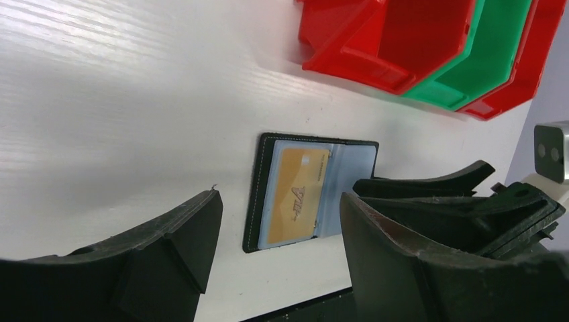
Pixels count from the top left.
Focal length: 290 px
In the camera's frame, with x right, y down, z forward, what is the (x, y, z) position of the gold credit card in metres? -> (0.013, -0.003, 0.253)
